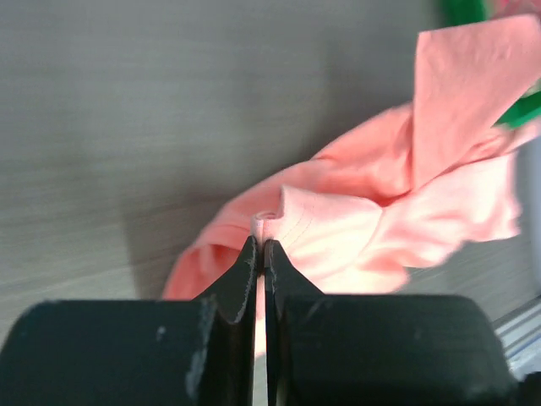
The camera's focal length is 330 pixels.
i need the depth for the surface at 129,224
About 29.3 cm from the camera.
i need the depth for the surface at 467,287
About 53.4 cm from the camera.
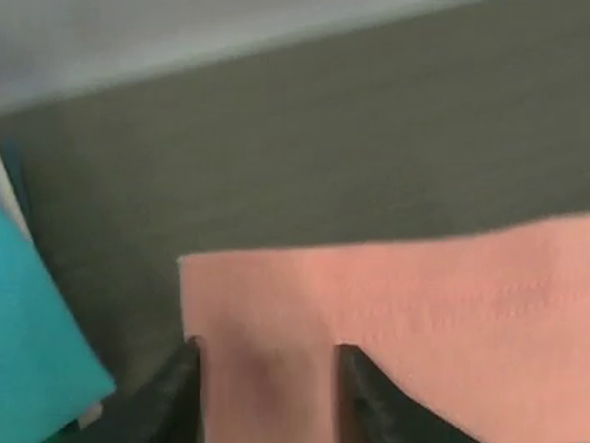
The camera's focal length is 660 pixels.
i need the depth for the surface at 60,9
About 40.9 cm from the camera.
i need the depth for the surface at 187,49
About 46.1 cm from the camera.
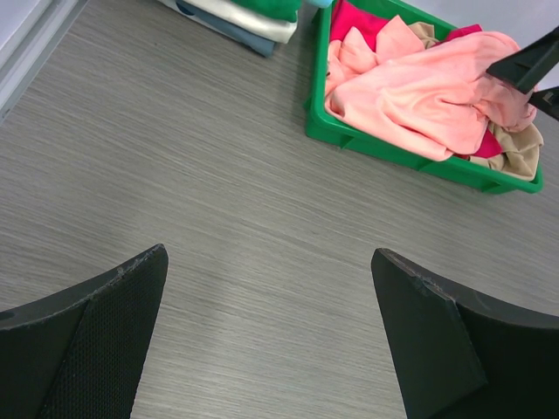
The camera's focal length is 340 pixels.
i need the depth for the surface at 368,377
About 38.4 cm from the camera.
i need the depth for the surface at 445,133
About 41.5 cm from the camera.
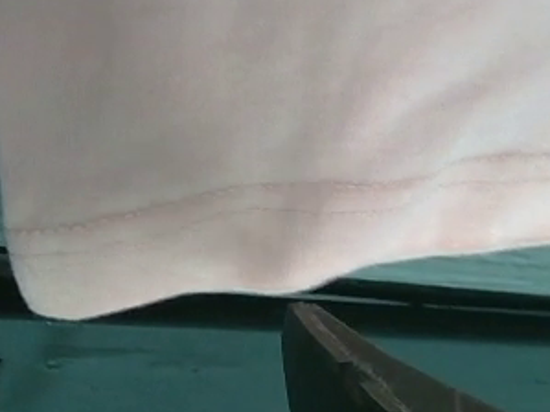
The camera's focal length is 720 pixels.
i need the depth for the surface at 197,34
About 12.4 cm from the camera.
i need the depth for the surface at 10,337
About 15.8 cm from the camera.
